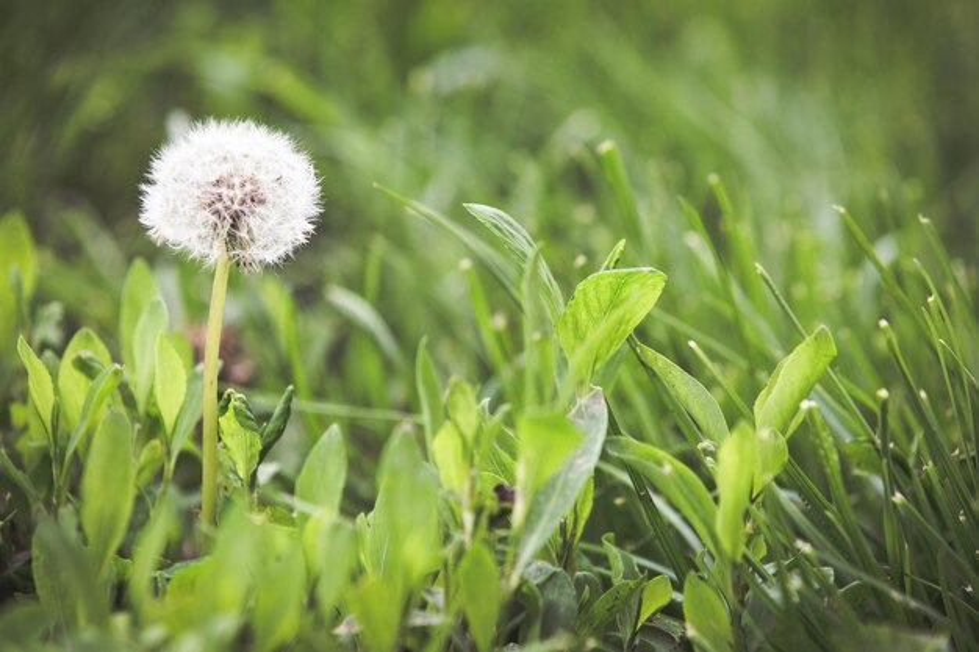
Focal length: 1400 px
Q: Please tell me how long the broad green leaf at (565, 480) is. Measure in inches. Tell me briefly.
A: Roughly 1.7 in.
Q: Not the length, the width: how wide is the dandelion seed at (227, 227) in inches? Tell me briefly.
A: Somewhere near 1.6 in.
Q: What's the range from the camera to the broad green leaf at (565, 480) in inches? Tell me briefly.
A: Roughly 11.9 in from the viewpoint.
